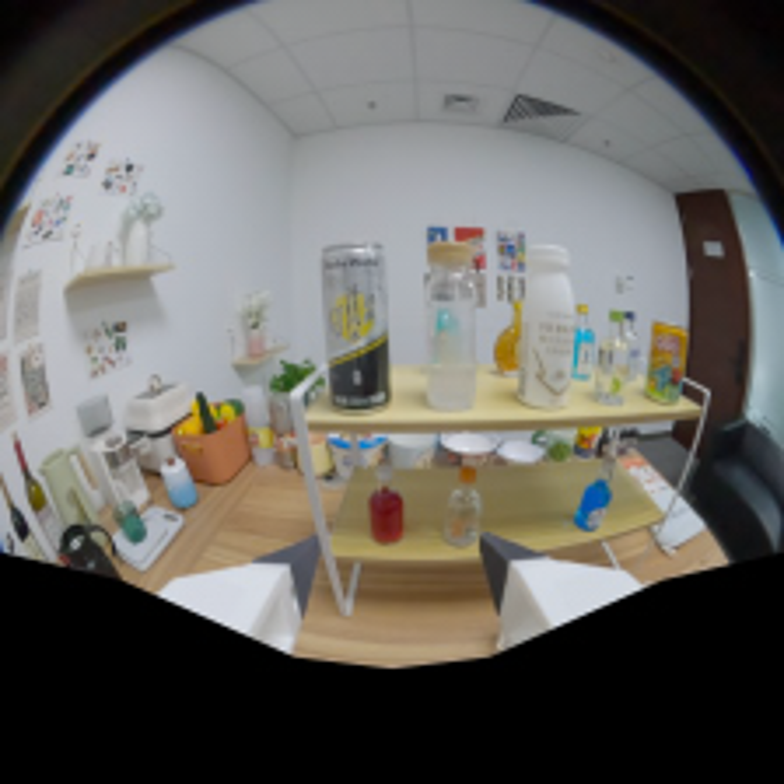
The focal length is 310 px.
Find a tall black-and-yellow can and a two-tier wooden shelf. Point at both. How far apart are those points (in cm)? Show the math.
Tall black-and-yellow can: pixel (355, 327), depth ≈ 23.8 cm
Two-tier wooden shelf: pixel (526, 418), depth ≈ 24.4 cm
Offset across the image ≈ 16.2 cm
Depth offset = 24.4 - 23.8 = 0.6 cm
Total distance = √(offset across the image² + depth offset²) = √(16.2² + 0.6²) = 16.2 cm
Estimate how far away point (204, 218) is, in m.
0.955
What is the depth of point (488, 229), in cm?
178.0
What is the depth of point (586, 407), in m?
0.256
